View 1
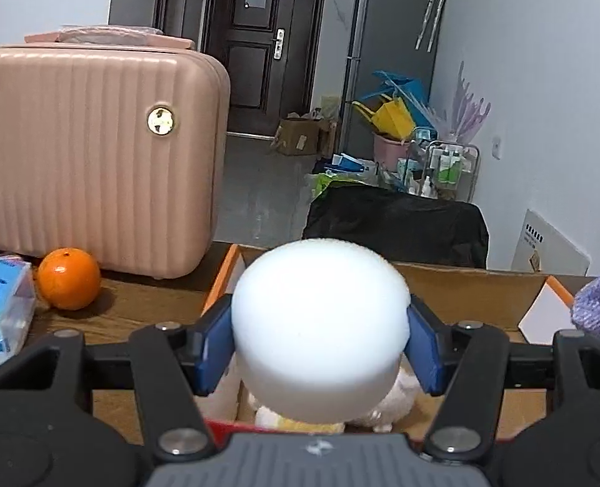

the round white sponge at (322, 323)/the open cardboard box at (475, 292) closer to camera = the round white sponge
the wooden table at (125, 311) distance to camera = 42.6 centimeters
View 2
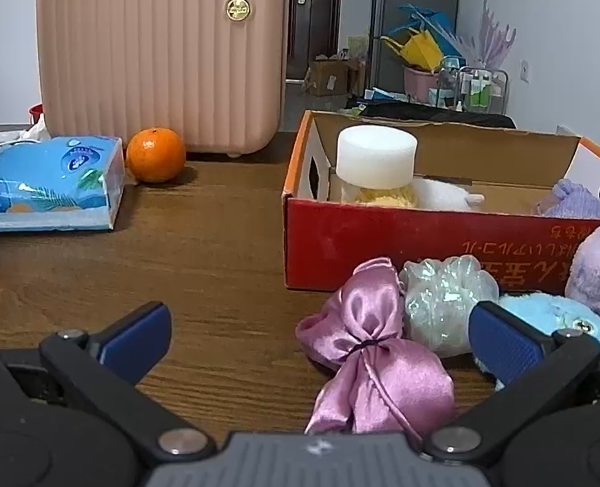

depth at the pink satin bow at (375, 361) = 20.5 centimeters
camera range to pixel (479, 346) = 13.0 centimeters
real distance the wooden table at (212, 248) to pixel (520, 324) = 28.4 centimeters
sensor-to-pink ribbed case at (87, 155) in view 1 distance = 41.2 centimeters
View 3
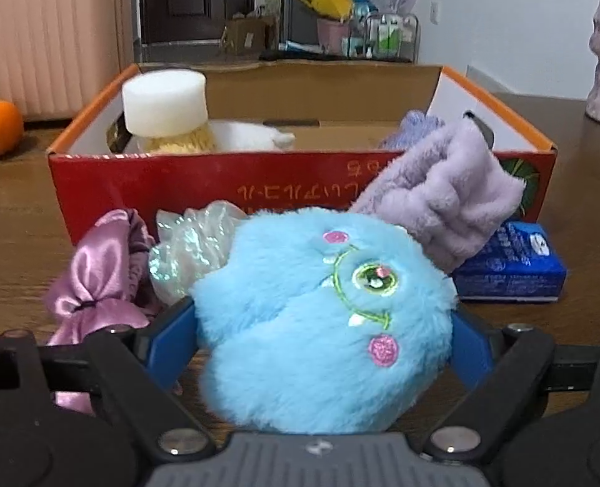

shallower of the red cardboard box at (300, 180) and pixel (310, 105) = the red cardboard box at (300, 180)
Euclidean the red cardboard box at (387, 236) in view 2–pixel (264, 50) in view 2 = 27.9 centimeters
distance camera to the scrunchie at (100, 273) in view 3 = 19.5 centimeters
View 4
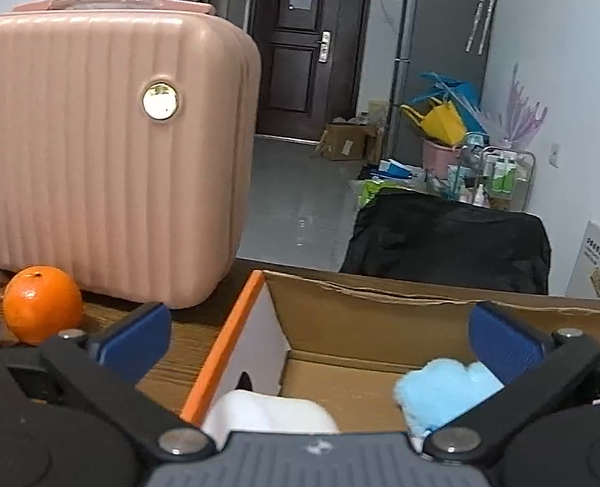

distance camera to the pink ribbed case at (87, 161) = 31.5 centimeters
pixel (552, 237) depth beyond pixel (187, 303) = 116.8 centimeters
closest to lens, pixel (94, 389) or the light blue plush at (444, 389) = pixel (94, 389)
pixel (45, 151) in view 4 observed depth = 31.4 centimeters
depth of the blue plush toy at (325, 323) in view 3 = 12.4 centimeters
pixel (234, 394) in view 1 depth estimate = 33.1 centimeters
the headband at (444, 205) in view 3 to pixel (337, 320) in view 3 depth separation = 8.5 centimeters
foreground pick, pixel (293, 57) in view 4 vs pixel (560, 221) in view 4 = pixel (560, 221) in view 4
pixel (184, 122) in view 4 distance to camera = 29.8 centimeters
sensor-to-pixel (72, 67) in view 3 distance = 42.8 centimeters
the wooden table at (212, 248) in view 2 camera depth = 36.6 centimeters
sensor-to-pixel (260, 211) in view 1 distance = 292.8 centimeters
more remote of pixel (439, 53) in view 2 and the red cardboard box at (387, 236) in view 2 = pixel (439, 53) in view 2
